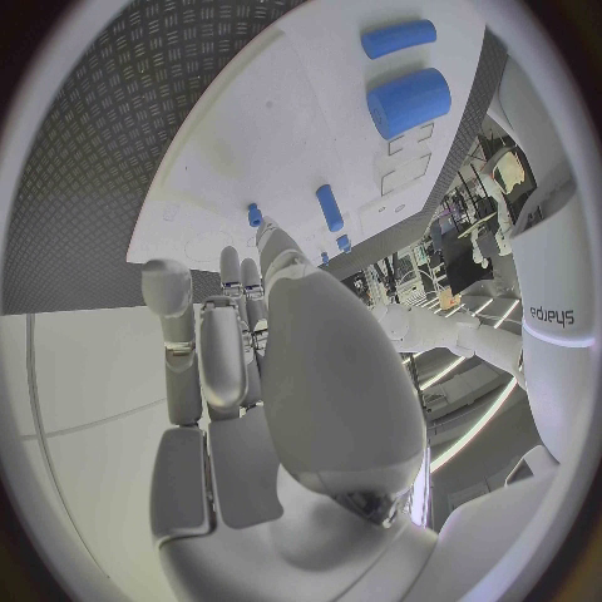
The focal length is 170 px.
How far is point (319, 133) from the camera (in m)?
0.106
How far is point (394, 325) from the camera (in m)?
0.372
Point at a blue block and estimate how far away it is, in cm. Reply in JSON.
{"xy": [329, 206], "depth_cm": 15.3}
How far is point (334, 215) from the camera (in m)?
0.151
